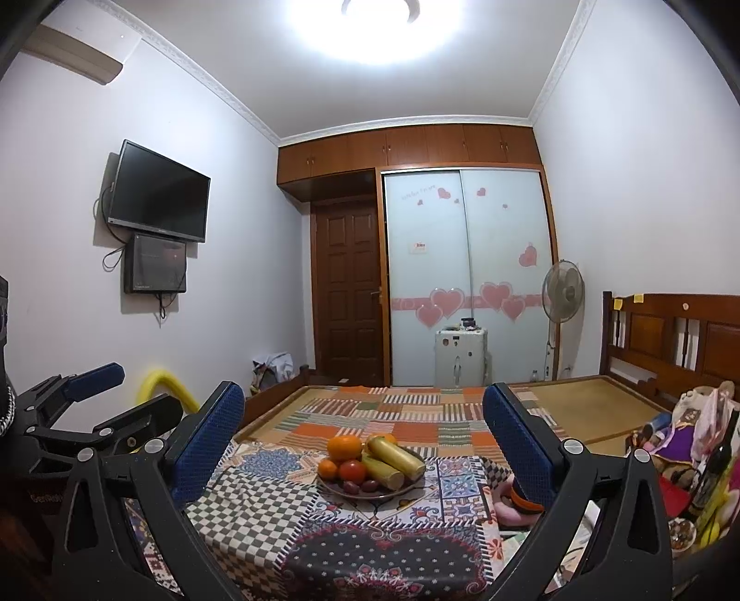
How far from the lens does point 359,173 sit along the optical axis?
2.454 metres

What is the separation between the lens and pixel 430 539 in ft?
0.935

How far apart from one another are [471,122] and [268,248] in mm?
2249

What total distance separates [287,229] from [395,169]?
1.263m

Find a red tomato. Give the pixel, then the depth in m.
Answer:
(353, 470), 0.425 m

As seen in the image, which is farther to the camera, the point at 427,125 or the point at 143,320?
the point at 427,125

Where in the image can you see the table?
(416,569)

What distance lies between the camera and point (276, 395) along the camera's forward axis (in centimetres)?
134.7

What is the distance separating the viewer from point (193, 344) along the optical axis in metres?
1.528

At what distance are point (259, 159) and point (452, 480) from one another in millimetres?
2714

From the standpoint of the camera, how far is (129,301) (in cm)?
107.0

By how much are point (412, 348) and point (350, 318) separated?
926 millimetres

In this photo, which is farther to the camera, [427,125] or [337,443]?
[427,125]

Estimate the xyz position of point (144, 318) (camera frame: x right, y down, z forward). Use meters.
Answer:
(-1.116, 0.060, 1.168)

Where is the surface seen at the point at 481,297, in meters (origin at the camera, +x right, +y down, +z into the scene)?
(0.988, -0.082, 2.210)

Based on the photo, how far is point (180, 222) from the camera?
1.329 metres

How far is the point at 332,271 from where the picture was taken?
313.9cm

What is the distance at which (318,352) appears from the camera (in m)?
3.196

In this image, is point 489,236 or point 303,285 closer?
point 489,236
